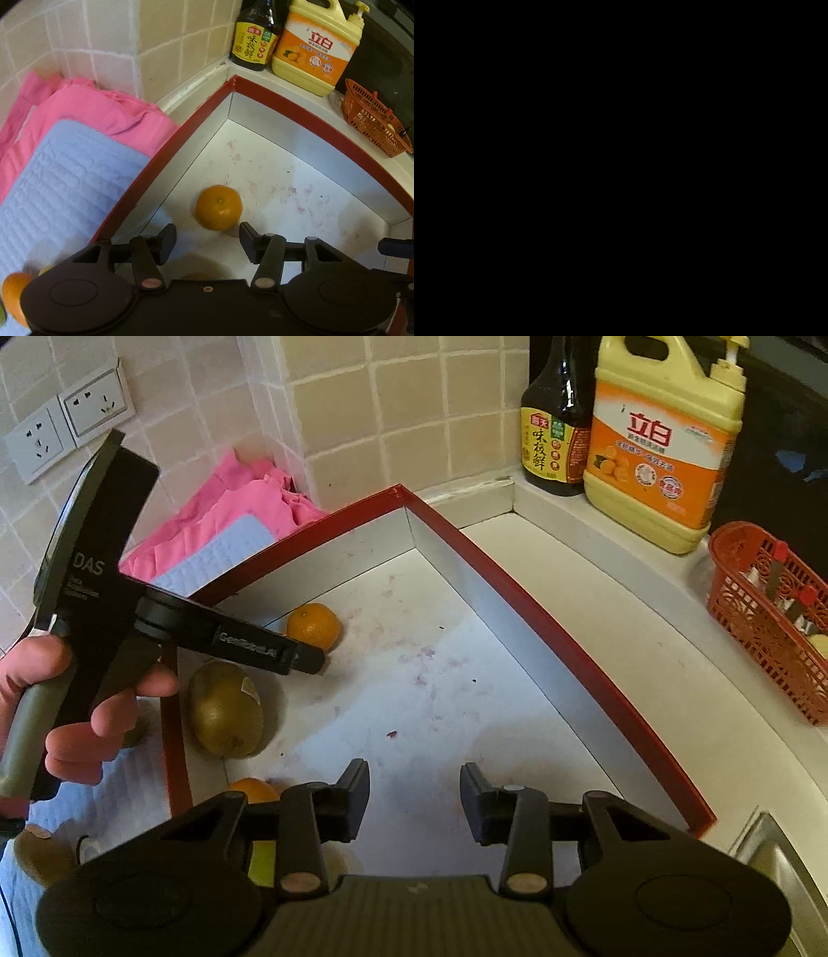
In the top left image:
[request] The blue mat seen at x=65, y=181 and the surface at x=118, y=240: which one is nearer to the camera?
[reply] The surface at x=118, y=240.
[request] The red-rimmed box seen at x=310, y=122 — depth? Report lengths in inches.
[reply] 6.6 in.
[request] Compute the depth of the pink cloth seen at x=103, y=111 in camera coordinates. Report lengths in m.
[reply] 0.175 m.
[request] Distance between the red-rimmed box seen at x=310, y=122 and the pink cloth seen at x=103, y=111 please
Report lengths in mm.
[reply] 214 mm.
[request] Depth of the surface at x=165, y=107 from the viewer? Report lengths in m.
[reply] 0.233 m.
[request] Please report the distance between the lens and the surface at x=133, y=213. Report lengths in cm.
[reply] 13.1 cm.
